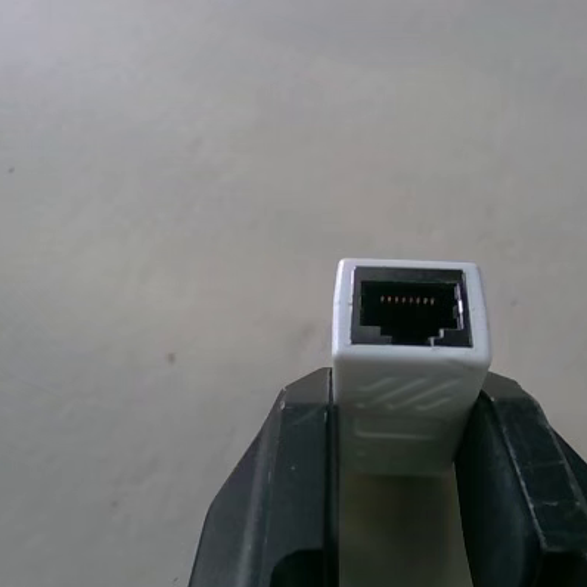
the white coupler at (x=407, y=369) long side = 3.5 centimeters
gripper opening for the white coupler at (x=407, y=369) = 2.1 centimeters
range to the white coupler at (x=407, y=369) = 7.8 centimeters
